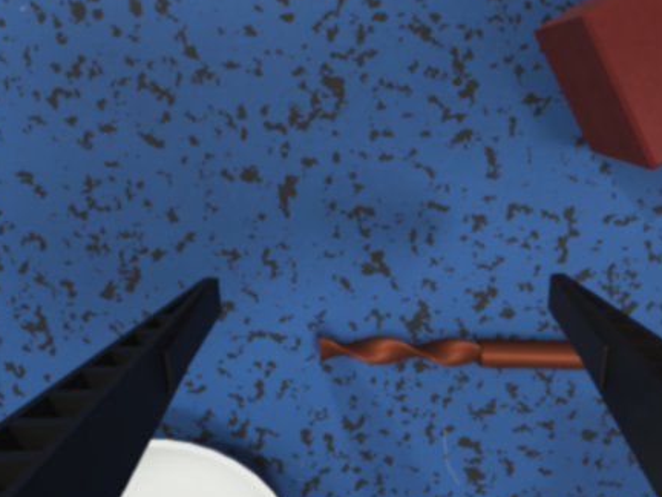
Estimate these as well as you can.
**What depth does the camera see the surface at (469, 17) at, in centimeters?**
Approximately 18.6 cm.

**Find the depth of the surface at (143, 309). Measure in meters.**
Approximately 0.226 m.

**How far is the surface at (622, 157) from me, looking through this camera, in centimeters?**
Approximately 16.8 cm.

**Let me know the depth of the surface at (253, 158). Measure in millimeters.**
Approximately 206 mm.

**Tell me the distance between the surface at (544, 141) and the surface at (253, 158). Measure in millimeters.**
Approximately 107 mm.

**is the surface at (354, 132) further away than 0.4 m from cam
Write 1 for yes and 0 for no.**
0

